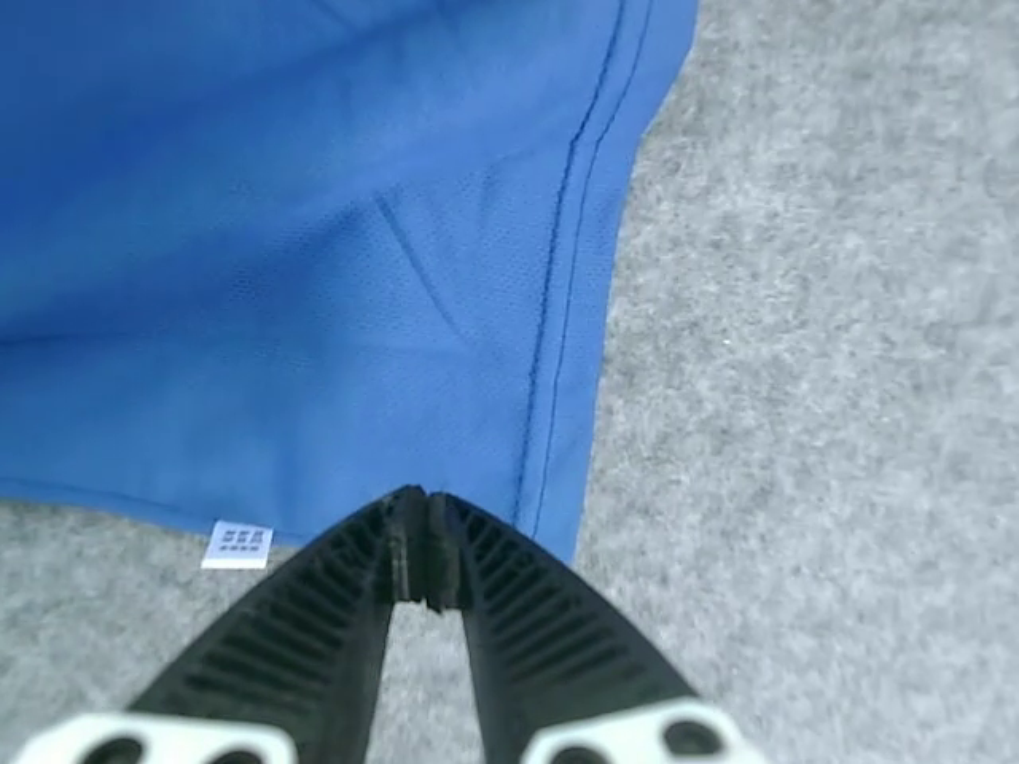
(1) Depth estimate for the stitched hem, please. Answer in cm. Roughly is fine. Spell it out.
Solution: Eighteen centimetres.
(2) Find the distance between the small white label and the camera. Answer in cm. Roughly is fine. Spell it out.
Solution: Nineteen centimetres.
